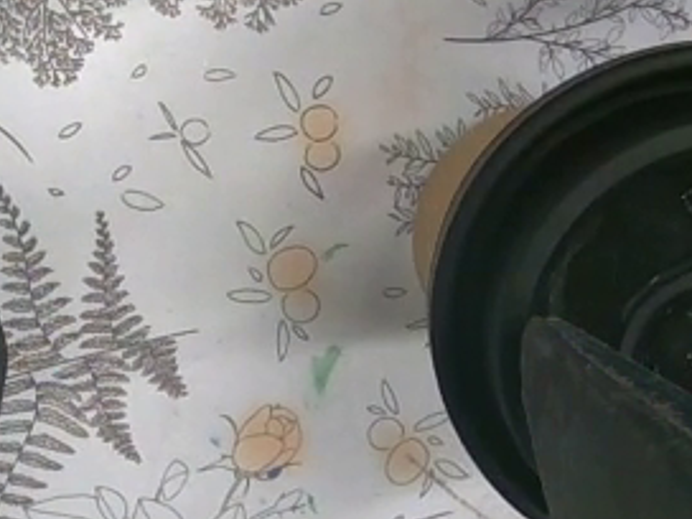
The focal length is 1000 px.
[request] The point at (522, 281) or the point at (268, 230): which one is nearer the camera?
[reply] point at (522, 281)
[request] Would the point at (133, 49) be more than 0.1 metres from the camera in this shot?
[reply] yes
[request] distance the point at (522, 281) and the point at (133, 49)
Use m. Just the number.
[reply] 0.120
[request] Estimate the camera's range to the point at (415, 100). Use m. Just the number.
[reply] 0.257
[request] Please report the distance between the lens and the point at (543, 220). Use m. Just the number.
[reply] 0.156
[request] Hey, which is nearer the camera, the point at (314, 105) or the point at (611, 250)?
[reply] point at (611, 250)
